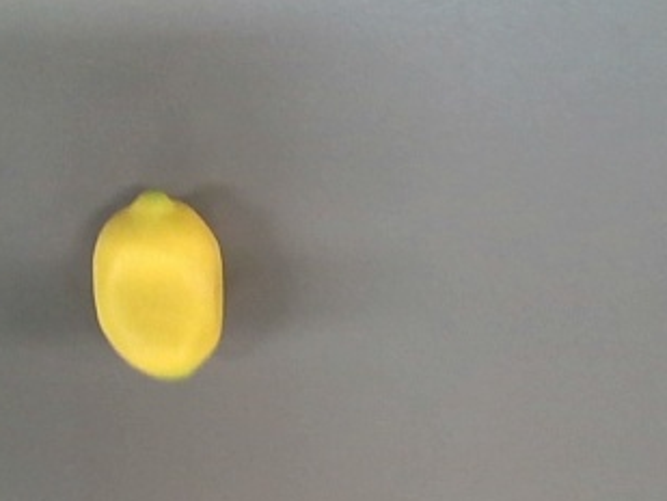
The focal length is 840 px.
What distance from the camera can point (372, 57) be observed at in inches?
16.01

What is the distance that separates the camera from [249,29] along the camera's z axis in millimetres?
402

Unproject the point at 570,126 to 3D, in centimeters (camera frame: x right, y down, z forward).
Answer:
(11.7, -6.0, 41.7)

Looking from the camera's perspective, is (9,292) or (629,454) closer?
(9,292)

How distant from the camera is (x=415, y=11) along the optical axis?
401mm

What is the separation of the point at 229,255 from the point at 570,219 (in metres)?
0.176

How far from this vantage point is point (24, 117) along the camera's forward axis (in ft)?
1.349

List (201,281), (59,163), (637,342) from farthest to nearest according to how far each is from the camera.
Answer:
(637,342) → (59,163) → (201,281)

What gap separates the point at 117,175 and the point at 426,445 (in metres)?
0.221

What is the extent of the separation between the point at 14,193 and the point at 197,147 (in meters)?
0.095

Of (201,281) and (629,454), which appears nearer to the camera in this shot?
(201,281)

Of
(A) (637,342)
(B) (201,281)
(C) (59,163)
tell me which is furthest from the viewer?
(A) (637,342)

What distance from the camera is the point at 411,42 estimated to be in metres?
0.405

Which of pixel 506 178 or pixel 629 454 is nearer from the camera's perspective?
pixel 506 178

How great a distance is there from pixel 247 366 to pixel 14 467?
0.486 ft

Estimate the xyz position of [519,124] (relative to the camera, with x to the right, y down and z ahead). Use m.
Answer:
(0.091, -0.061, 0.416)

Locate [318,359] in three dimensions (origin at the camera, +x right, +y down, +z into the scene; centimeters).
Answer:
(-0.8, 5.9, 44.9)

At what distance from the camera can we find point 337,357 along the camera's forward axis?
45.0 cm

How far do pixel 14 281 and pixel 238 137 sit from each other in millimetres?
139

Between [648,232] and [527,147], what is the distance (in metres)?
0.080

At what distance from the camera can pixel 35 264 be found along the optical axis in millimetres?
432

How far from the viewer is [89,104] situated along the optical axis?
41.0 cm

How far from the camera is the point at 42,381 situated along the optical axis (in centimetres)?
45.0
